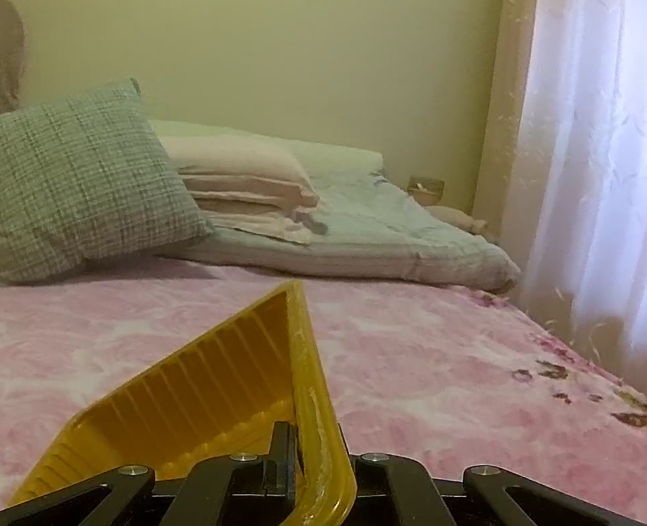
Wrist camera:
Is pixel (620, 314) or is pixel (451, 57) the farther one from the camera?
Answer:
Seen from the camera, of pixel (620, 314) and pixel (451, 57) the further one is pixel (451, 57).
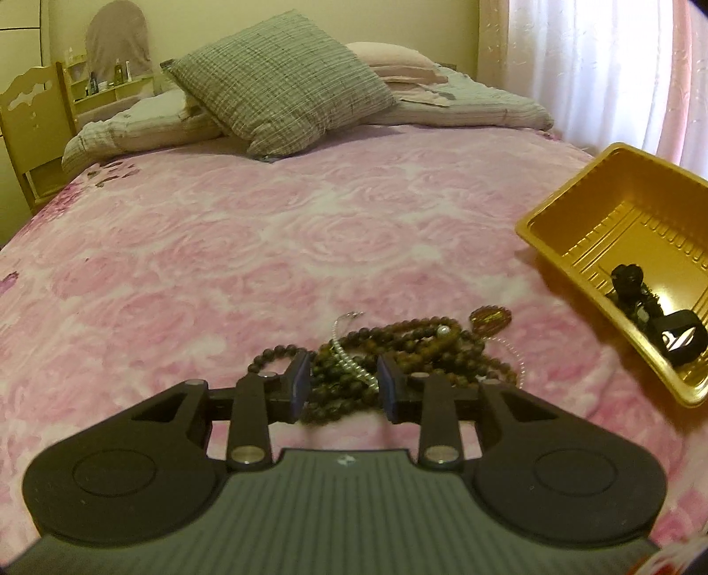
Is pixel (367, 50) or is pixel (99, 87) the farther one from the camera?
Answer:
Seen from the camera, of pixel (367, 50) and pixel (99, 87) the further one is pixel (99, 87).
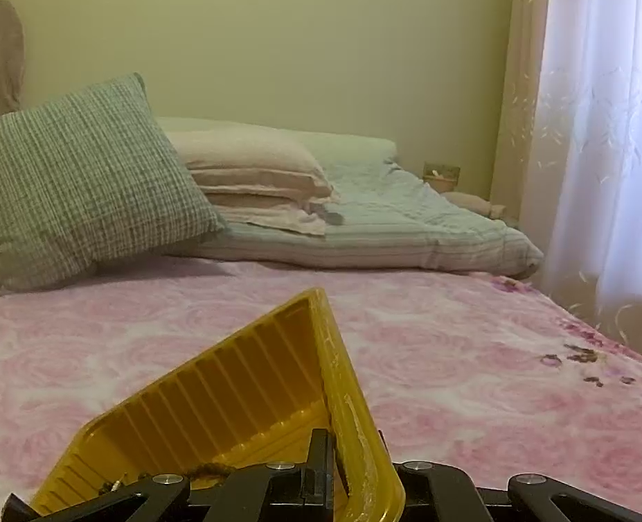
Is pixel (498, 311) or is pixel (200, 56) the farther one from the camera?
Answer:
Seen from the camera, of pixel (498, 311) and pixel (200, 56) the further one is pixel (200, 56).
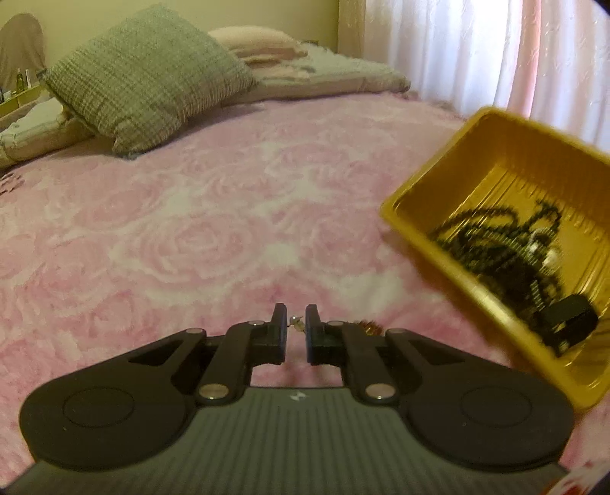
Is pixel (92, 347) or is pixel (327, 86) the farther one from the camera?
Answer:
Seen from the camera, of pixel (92, 347) and pixel (327, 86) the further one is pixel (327, 86).
